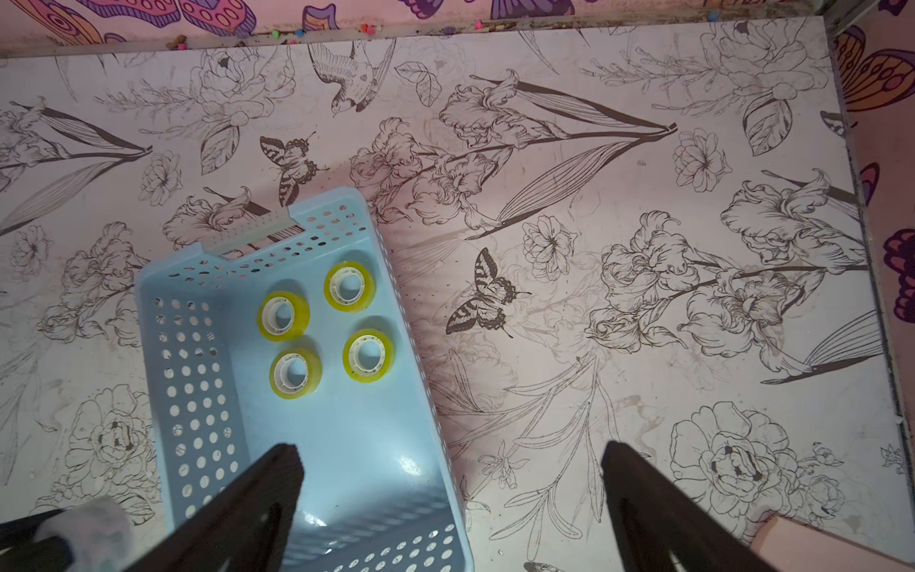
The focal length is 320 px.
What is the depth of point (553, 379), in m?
0.31
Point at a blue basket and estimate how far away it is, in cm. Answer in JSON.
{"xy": [379, 515], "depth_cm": 30.5}
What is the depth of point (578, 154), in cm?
34.6
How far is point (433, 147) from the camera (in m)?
0.36
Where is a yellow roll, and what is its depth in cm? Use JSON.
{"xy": [370, 344], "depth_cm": 33.4}
